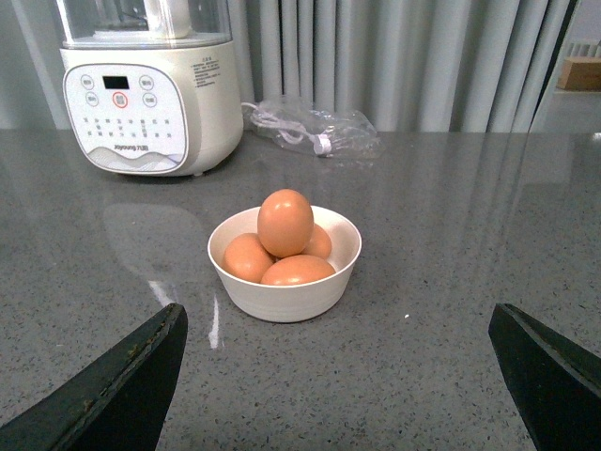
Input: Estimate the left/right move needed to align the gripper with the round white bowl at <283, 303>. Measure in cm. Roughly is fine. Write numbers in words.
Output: left two centimetres
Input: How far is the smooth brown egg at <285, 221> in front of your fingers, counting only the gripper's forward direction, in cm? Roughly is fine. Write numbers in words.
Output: sixteen centimetres
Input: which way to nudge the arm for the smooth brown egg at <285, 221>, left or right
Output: left
